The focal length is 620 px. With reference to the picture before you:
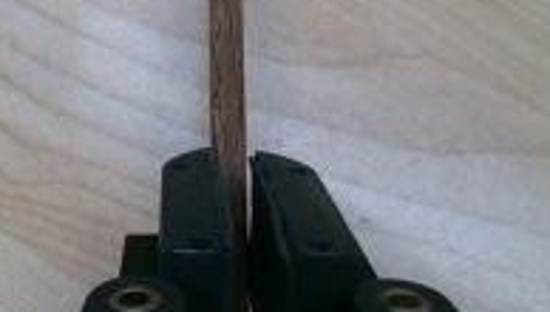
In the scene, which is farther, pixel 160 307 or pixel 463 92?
pixel 463 92

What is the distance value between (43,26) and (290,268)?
9.9 cm

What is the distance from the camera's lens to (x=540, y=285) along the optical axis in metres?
0.14

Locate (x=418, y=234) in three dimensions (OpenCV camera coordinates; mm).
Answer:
(31, 17, 141)

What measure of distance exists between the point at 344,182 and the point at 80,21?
0.07 metres

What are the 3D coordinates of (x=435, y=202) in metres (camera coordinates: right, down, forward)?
(0.035, 0.011, 0.144)

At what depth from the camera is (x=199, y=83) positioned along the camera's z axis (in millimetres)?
145

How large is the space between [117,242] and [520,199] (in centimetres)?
9.0

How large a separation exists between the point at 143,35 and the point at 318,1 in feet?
0.14

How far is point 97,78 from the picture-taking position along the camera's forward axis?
0.14 m

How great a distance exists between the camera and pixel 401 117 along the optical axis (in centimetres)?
14.9

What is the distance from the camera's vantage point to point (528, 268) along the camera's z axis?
0.14m

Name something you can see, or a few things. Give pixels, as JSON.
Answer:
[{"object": "thin dark wooden stick", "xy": [225, 15]}]

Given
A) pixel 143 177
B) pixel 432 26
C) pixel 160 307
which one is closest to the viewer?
pixel 160 307

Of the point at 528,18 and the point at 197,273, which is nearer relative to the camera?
the point at 197,273

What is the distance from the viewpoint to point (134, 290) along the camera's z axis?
0.228ft

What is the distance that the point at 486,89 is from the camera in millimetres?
155

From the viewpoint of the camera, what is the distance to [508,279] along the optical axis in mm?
140
